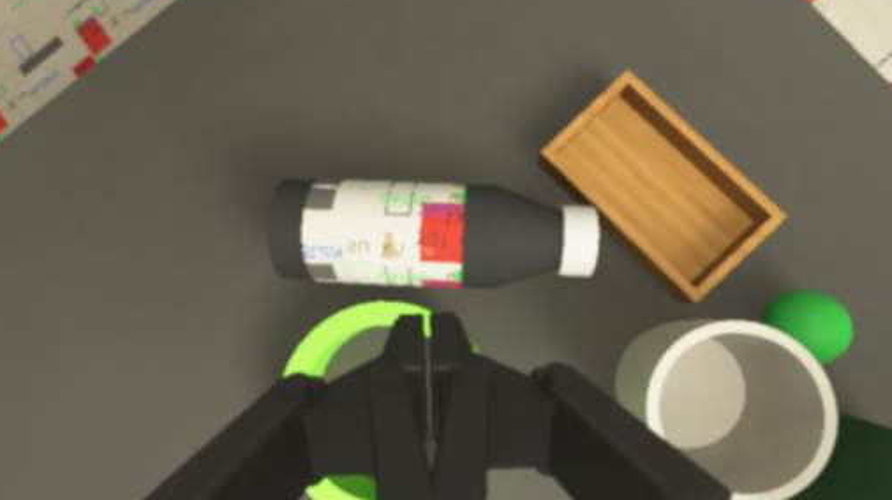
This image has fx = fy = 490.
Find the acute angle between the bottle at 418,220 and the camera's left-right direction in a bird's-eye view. About 3°
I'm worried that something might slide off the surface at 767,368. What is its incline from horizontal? About 88°
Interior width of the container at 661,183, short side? About 0.045 m
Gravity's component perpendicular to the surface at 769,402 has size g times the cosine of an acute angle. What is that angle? About 87°
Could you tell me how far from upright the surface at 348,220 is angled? About 86°
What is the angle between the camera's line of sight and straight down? About 7°
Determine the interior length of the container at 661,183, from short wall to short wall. About 0.085 m
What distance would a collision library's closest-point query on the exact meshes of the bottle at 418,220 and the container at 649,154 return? About 0.004 m
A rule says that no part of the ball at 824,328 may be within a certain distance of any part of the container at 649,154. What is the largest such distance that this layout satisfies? About 0.022 m
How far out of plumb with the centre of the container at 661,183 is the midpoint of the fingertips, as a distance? About 0.110 m
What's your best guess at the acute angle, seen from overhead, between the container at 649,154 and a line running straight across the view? About 47°
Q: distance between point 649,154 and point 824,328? About 0.101 m
